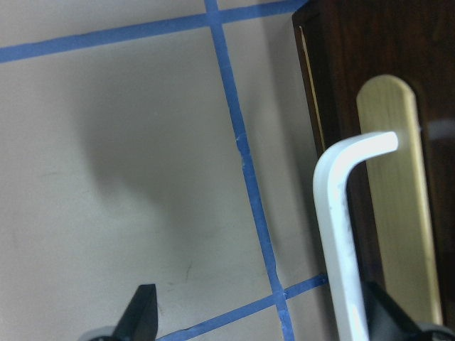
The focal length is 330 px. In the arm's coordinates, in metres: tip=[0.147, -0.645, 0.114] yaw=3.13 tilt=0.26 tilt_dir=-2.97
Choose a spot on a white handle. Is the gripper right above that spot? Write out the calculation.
White handle: pixel (338, 234)
Where the gripper would land: (209, 233)
Gap right in the image ≈ 0.040 m
Gap up in the image ≈ 0.026 m
Image right, in the arm's axes = (cos(yaw), sin(yaw)) = (cos(3.13), sin(3.13)) = (-1.000, 0.012)
Image up, in the arm's axes = (-sin(yaw), cos(yaw)) = (-0.012, -1.000)
Move = gap right * image right + gap up * image up = 0.040 * (-1.000, 0.012) + 0.026 * (-0.012, -1.000) = (-0.040, -0.026) m
Goal = tip + move = (0.147, -0.645) + (-0.040, -0.026) = (0.107, -0.671) m
Length of the move = sqrt((-0.040)^2 + (-0.026)^2) = 0.048 m
Lined up (within 0.02 m)? 0.048 >= 0.02, so no
